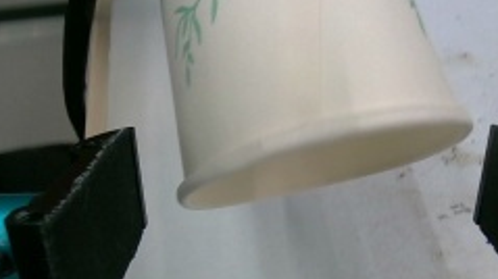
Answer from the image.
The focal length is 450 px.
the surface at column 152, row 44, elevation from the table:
0.0 cm
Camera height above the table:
18.0 cm
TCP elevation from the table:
8.5 cm
